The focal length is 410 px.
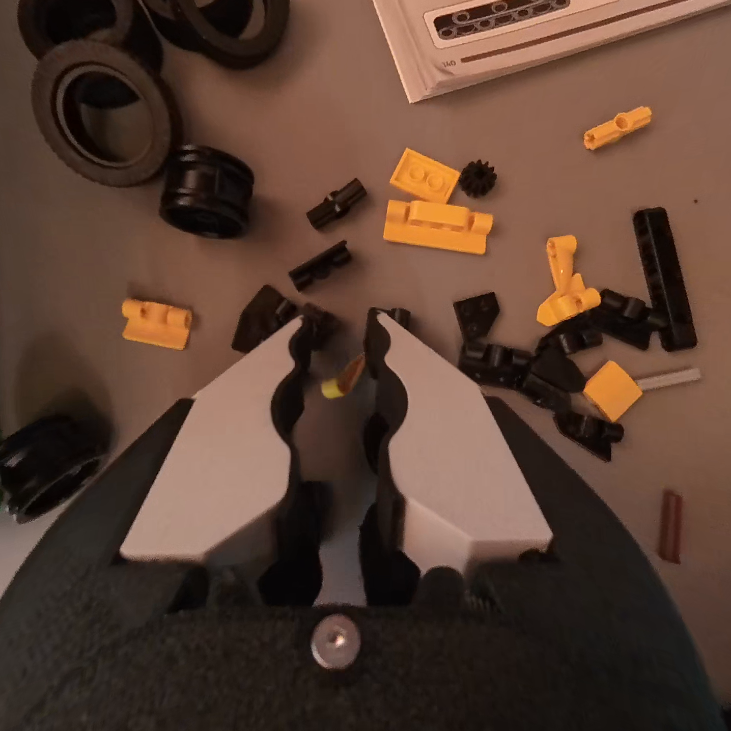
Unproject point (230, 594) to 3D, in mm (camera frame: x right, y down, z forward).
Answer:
(-19, 32, 57)

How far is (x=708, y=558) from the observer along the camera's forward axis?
16.0 centimetres

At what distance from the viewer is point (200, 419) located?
0.087 m

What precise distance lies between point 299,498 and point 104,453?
0.071 m

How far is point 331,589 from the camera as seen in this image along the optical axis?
0.153m

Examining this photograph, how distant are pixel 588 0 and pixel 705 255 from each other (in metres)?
0.112

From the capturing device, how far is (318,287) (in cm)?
15.9

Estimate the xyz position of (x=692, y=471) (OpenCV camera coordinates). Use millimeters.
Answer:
(121, 40, 162)

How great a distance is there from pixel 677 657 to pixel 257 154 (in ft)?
0.598

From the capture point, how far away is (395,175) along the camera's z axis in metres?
0.159

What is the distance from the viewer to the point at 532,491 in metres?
0.075

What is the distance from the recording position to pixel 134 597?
0.057 meters

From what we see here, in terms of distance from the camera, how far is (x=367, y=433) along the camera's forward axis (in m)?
0.144

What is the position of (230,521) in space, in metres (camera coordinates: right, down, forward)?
(-0.023, 0.026, 0.067)

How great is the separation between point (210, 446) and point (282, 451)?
1.4 cm

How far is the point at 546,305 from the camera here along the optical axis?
160mm

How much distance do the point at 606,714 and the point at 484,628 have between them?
1.4cm
